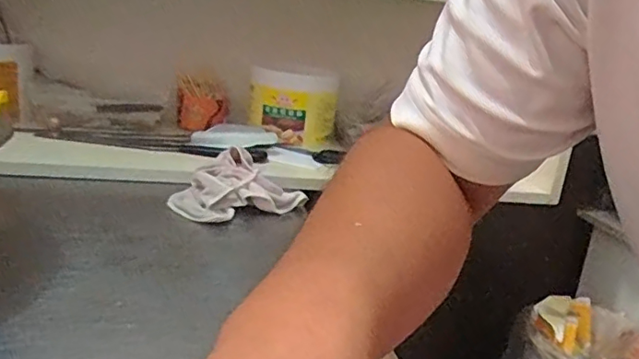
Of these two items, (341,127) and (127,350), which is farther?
(341,127)

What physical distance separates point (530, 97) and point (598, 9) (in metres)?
0.048

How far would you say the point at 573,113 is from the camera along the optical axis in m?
0.282

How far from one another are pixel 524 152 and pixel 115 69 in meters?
0.874

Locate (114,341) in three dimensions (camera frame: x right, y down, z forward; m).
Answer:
(-0.212, 0.167, 0.587)

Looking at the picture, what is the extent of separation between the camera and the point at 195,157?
77.4cm

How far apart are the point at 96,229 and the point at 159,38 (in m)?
0.473

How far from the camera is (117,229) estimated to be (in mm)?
577

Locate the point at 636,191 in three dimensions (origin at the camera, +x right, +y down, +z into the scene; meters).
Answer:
(0.155, 0.006, 0.276)

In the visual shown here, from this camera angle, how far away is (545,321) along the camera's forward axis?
1038 millimetres

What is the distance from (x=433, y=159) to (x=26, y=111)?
0.662 meters

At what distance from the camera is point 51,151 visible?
0.704 meters

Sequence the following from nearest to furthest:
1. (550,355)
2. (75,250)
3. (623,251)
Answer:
(75,250) < (550,355) < (623,251)

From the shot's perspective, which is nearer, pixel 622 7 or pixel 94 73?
pixel 622 7

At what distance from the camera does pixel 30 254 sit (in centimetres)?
50.0

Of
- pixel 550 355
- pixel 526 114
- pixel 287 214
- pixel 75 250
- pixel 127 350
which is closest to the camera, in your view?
pixel 526 114

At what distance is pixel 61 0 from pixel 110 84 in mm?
420

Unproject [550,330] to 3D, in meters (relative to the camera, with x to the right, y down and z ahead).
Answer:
(0.419, 0.276, 1.026)

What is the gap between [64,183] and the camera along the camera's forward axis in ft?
2.221

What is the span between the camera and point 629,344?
1.033m

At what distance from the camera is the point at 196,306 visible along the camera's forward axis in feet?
2.093

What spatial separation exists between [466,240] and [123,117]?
0.682 metres
